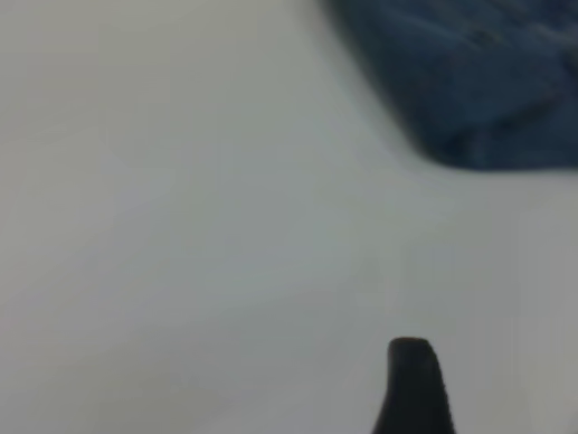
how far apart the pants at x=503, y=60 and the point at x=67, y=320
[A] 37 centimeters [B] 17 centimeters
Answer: [A]
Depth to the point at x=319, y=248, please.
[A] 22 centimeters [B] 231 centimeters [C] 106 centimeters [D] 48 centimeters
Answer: [D]
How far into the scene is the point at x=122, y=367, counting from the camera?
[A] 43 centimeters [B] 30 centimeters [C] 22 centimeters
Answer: [A]
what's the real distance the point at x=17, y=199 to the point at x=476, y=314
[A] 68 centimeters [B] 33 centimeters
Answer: [B]
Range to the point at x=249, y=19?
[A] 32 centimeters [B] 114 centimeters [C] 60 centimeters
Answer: [C]
